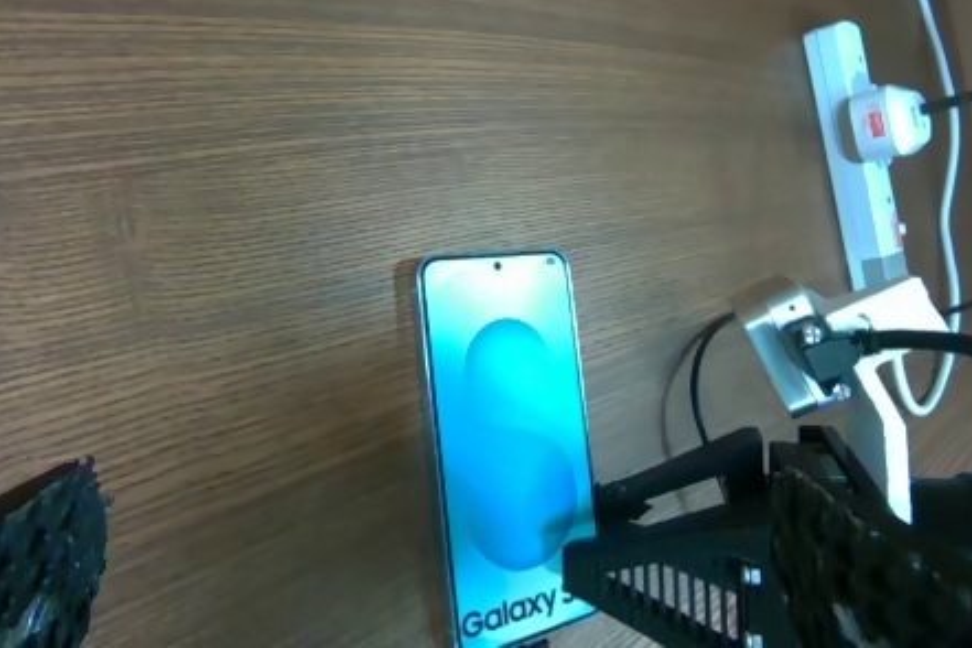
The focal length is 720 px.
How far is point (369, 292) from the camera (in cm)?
25.5
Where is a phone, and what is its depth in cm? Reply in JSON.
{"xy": [510, 452], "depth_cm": 27.4}
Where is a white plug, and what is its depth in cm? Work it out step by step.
Position in the image: (893, 131)
Endpoints: (851, 128), (927, 115)
Size in the image = sqrt((927 - 851)^2 + (128 - 115)^2) = 77 px
Physical size ≈ 5.2 cm
Depth = focal length * physical size / size in the image = 720 * 5.2 / 77 = 48.6 cm
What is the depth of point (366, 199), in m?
0.26
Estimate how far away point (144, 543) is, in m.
0.20
